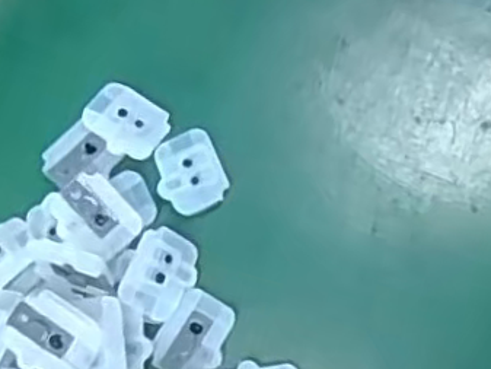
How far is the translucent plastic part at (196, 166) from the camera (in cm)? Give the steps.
Edges: (170, 138), (203, 212)
True size ≈ 2.2 cm
Size in pixels = √((203 − 170)² + (212 − 138)²) = 81 px
Focal length ≈ 850 px
Depth = focal length × true size ÷ size in pixels = 850 × 2.2 ÷ 81 = 23.1 cm
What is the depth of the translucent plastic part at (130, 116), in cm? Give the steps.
Edges: (93, 96), (157, 146)
True size ≈ 2.2 cm
Size in pixels = √((157 − 93)² + (146 − 96)²) = 81 px
Depth = focal length × true size ÷ size in pixels = 850 × 2.2 ÷ 81 = 23.1 cm
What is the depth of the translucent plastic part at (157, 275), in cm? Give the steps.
Edges: (194, 245), (145, 320)
True size ≈ 2.3 cm
Size in pixels = √((194 − 145)² + (320 − 245)²) = 90 px
Depth = focal length × true size ÷ size in pixels = 850 × 2.3 ÷ 90 = 21.7 cm
